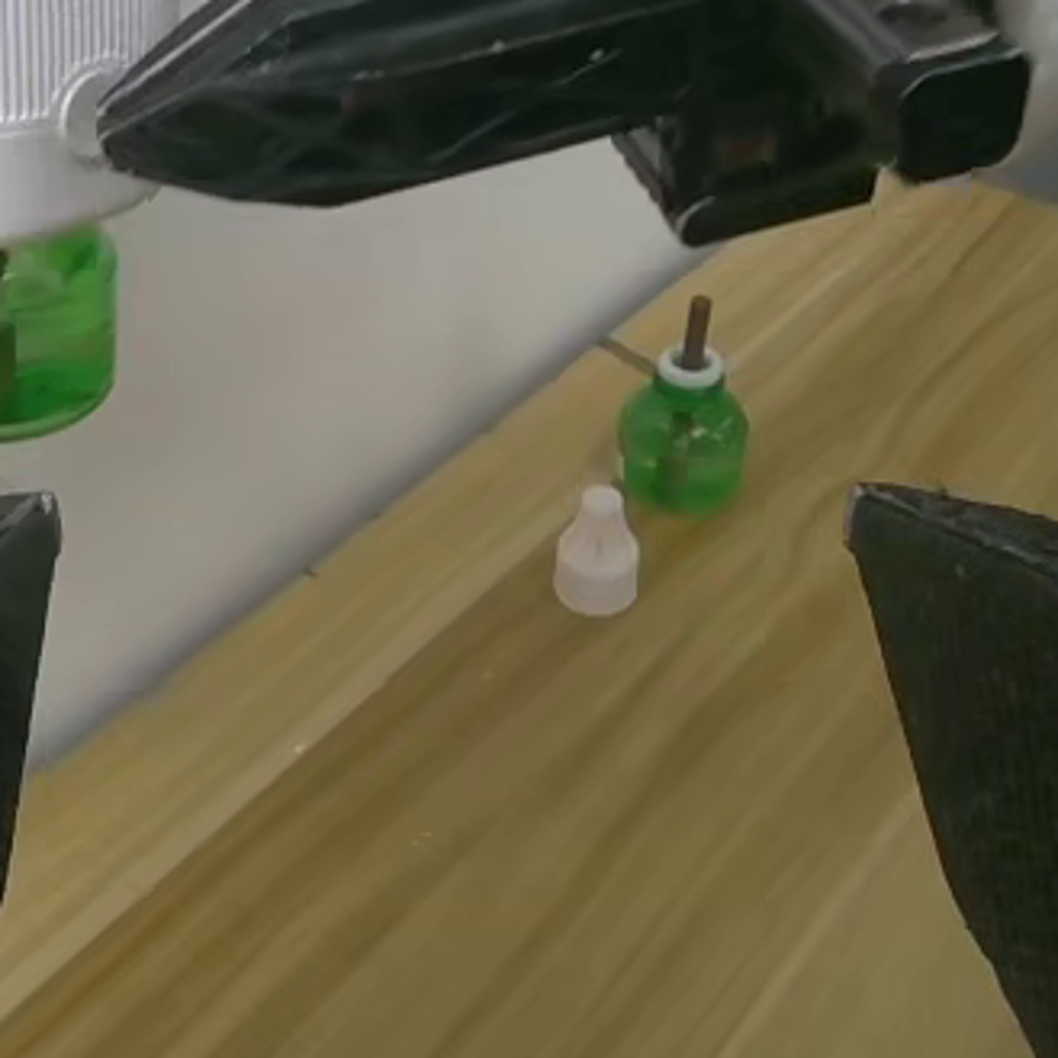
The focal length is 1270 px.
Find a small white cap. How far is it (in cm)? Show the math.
Location: (599, 551)
Edge pixels: (596, 487), (596, 615)
Size in pixels = 615 - 487 = 128 px
Real size ≈ 4.3 cm
Distance from the camera = focal length · real size / size in pixels = 1270 · 4.3 / 128 = 42.7 cm
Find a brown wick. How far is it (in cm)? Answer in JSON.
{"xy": [699, 303], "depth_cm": 44.3}
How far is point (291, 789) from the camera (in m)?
0.376
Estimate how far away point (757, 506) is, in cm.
45.3
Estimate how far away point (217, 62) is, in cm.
14.9
